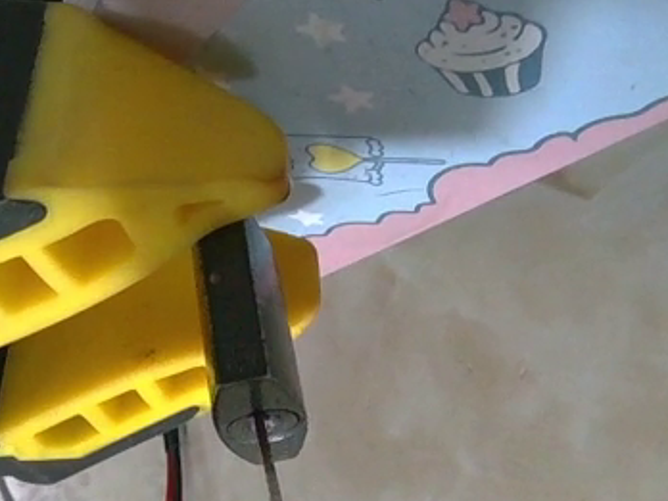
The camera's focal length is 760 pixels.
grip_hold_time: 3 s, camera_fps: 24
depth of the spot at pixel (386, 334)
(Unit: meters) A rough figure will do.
0.21
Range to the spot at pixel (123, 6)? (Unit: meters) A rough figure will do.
0.10
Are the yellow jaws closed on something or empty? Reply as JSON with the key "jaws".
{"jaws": "closed on something"}
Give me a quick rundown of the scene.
A yellow gripper is holding a dark, shiny metal piece over a beige mottled surface. A blue sheet with a pink scalloped border, printed with a cupcake, stars and a wrapped heart lollipop, lies at the top.
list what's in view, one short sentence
Two yellow gripper jaws, a dark-and-silvery metal piece, a blue and pink printed sheet, a red and black wire, and a beige mottled surface.
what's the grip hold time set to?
3 s
